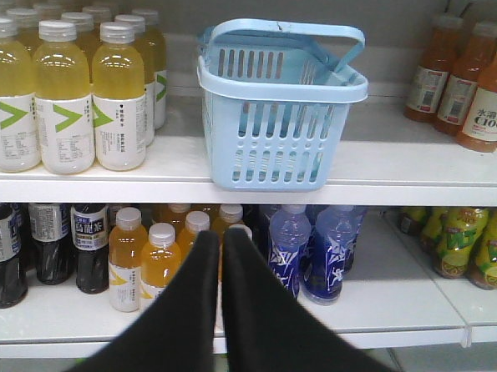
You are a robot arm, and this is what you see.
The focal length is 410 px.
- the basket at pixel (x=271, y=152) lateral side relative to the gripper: right
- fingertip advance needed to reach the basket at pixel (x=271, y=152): 0.36 m
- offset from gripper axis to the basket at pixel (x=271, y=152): right: 0.07 m; down: 0.11 m
